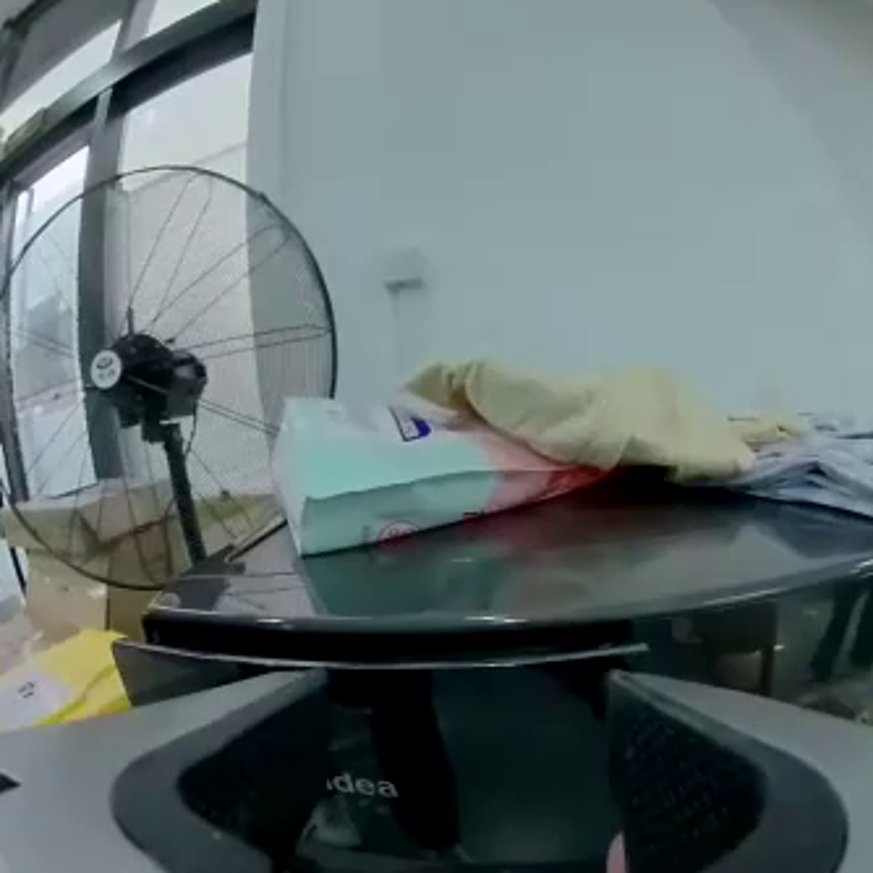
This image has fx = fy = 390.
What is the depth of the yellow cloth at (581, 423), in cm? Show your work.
Real size ≈ 4.7 cm
Endpoints: (576, 462), (587, 379)
Apparent size = √((587 - 576)² + (462 - 379)²) = 84 px
Depth = focal length · real size / apparent size = 390 · 4.7 / 84 = 21.8 cm
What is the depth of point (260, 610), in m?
0.118
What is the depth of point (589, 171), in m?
0.738
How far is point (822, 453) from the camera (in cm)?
17.0
